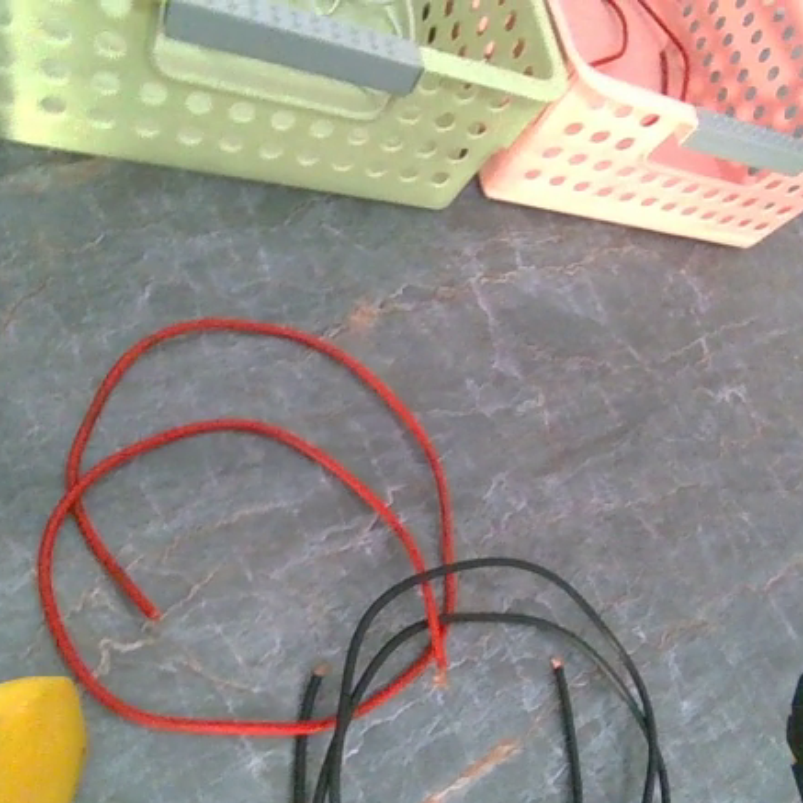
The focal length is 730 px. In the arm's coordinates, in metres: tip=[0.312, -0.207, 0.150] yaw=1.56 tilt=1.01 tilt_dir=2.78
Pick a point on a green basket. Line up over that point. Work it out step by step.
Green basket: at (368, 114)
Where the gripper would land: (204, 762)
Gap right in the image ~ 0.018 m
Gap up in the image ~ 0.210 m
Image right, in the arm's axes = (cos(yaw), sin(yaw)) = (cos(1.56), sin(1.56)) = (0.011, 1.000)
Image up, in the arm's axes = (-sin(yaw), cos(yaw)) = (-1.000, 0.011)
Move = gap right * image right + gap up * image up = 0.018 * (0.011, 1.000) + 0.210 * (-1.000, 0.011) = (-0.210, 0.020) m
Target = tip + move = (0.312, -0.207) + (-0.210, 0.020) = (0.102, -0.187) m
Length of the move = sqrt((-0.210)**2 + 0.020**2) = 0.211 m
Lined up before moving (within 0.02 m)? 0.211 >= 0.02, so no
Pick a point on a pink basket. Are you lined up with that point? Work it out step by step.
Pink basket: at (769, 136)
Where the gripper would land: (204, 762)
Gap right in the image ~ 0.195 m
Gap up in the image ~ 0.255 m
Image right, in the arm's axes = (cos(yaw), sin(yaw)) = (cos(1.56), sin(1.56)) = (0.011, 1.000)
Image up, in the arm's axes = (-sin(yaw), cos(yaw)) = (-1.000, 0.011)
Move = gap right * image right + gap up * image up = 0.195 * (0.011, 1.000) + 0.255 * (-1.000, 0.011) = (-0.253, 0.198) m
Target = tip + move = (0.312, -0.207) + (-0.253, 0.198) = (0.059, -0.009) m
Length of the move = sqrt((-0.253)**2 + 0.198**2) = 0.321 m
Lined up (within 0.02 m)? 0.321 >= 0.02, so no
